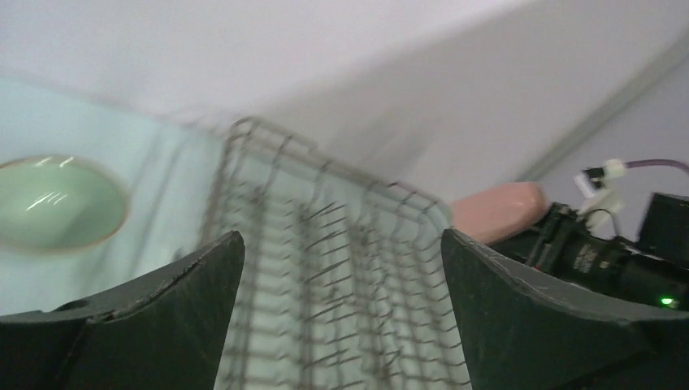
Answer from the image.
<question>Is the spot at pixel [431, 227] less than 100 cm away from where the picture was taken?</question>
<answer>Yes.</answer>
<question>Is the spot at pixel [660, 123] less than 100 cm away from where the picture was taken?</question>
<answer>Yes.</answer>
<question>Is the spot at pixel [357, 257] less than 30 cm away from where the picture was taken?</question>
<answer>No.</answer>
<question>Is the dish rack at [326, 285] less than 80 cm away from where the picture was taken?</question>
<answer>Yes.</answer>
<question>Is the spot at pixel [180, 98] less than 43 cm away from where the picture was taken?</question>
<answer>No.</answer>
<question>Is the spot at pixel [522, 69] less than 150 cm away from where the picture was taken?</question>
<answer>Yes.</answer>
